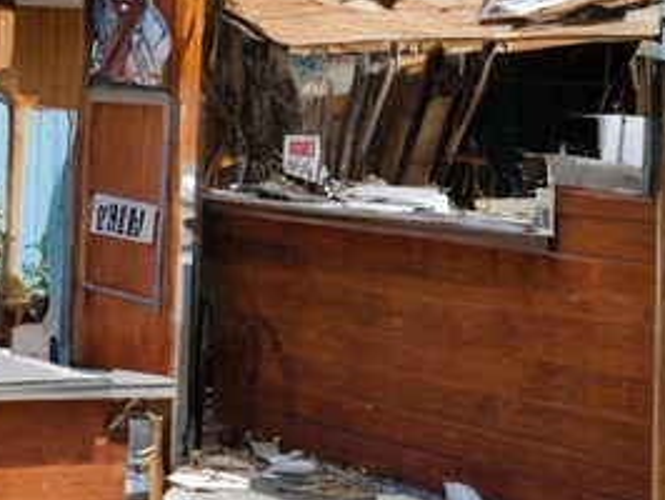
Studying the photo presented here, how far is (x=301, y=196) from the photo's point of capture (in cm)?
1229

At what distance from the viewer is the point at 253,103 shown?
13.6 m

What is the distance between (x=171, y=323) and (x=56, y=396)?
4903 millimetres

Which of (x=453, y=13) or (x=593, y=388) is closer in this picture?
(x=593, y=388)

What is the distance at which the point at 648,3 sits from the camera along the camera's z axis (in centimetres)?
973

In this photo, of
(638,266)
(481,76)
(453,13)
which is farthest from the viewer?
(481,76)

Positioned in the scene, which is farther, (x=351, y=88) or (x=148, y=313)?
(x=351, y=88)

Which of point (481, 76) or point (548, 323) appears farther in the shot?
point (481, 76)

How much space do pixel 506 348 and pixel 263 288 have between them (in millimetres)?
2112

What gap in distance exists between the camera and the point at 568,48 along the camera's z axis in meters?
15.2

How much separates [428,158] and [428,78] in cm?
58

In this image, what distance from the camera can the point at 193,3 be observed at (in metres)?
10.8

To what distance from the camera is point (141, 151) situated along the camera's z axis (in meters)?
11.0

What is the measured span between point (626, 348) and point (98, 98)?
3235 millimetres

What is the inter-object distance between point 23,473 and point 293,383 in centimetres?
614

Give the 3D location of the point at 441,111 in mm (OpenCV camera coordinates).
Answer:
(739, -943, 14809)

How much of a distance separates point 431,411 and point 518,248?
3.84 feet

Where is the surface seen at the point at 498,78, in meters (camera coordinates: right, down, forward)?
(1.15, -1.19, 15.12)

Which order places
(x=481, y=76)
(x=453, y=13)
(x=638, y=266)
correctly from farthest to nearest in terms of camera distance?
1. (x=481, y=76)
2. (x=453, y=13)
3. (x=638, y=266)

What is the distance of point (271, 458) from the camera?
1190 cm

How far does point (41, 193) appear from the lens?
16036 mm

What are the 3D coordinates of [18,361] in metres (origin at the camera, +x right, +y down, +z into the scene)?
(-0.91, 0.32, 6.30)

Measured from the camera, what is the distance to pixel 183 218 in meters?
11.1
